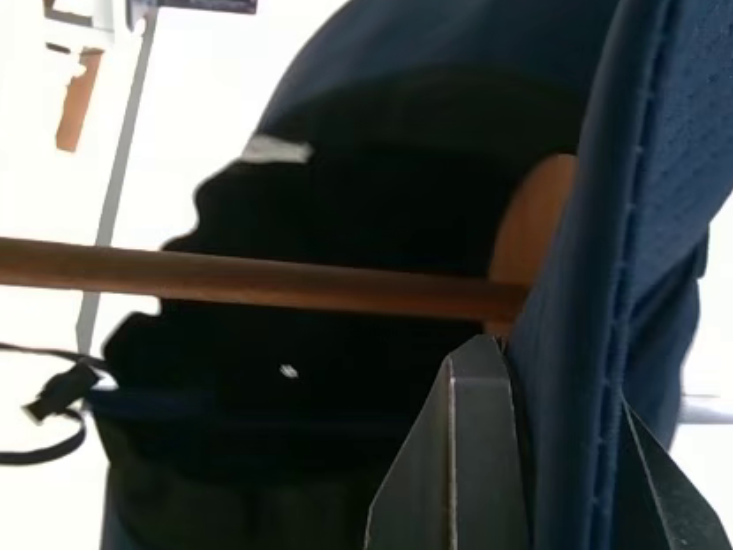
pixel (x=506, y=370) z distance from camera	0.079 metres
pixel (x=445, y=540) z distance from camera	0.061 metres
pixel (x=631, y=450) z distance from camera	0.066 metres
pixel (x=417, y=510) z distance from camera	0.065 metres
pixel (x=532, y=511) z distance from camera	0.062 metres
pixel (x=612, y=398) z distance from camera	0.060 metres
